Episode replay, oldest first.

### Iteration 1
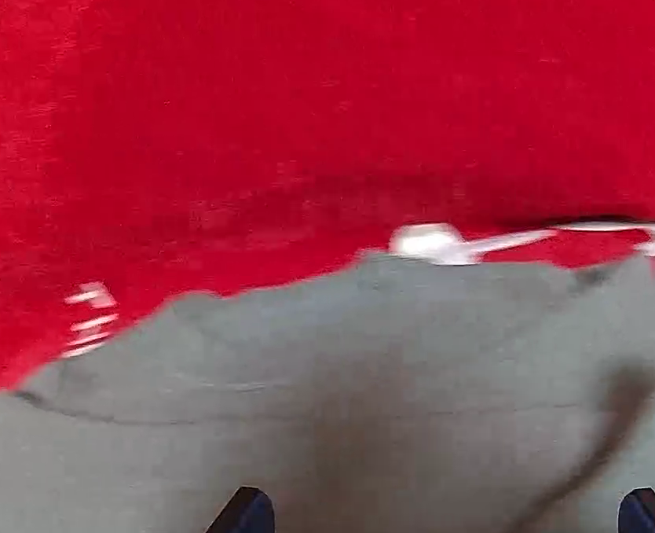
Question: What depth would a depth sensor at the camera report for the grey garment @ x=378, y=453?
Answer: 7.9 inches

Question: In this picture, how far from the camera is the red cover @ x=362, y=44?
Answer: 9.5 inches


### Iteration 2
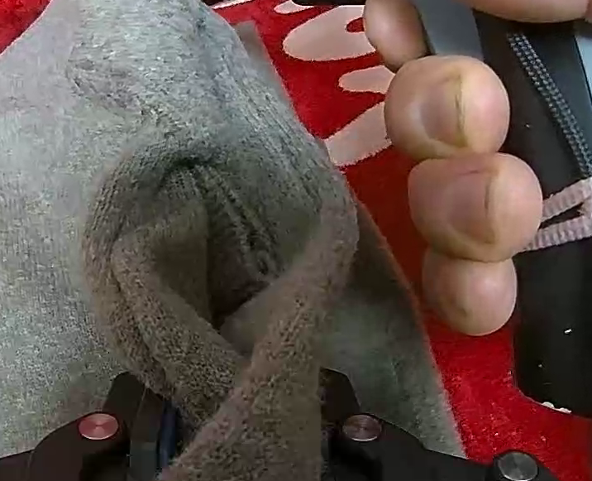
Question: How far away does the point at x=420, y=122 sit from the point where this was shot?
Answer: 3.5 inches

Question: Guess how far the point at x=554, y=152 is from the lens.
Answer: 3.0 inches


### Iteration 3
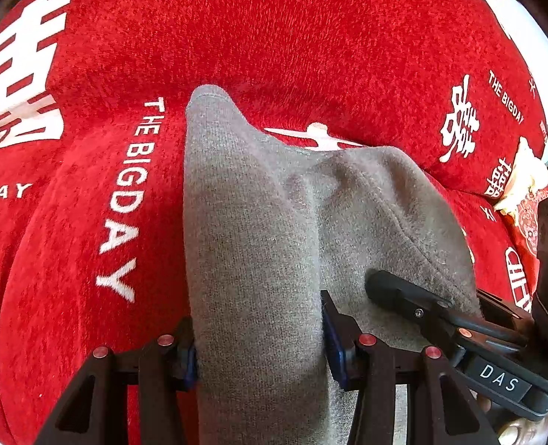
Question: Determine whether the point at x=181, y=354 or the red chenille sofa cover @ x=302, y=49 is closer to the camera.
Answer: The point at x=181, y=354

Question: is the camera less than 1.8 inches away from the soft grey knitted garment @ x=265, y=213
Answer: No

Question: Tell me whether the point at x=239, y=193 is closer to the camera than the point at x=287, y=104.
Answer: Yes

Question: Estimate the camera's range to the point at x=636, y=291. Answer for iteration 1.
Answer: 8.5 inches

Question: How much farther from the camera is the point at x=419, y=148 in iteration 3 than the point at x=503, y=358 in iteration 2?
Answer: 7.4 inches

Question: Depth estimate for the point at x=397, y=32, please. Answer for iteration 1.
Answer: 9.4 inches

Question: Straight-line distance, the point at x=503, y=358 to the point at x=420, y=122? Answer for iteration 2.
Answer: 4.4 inches

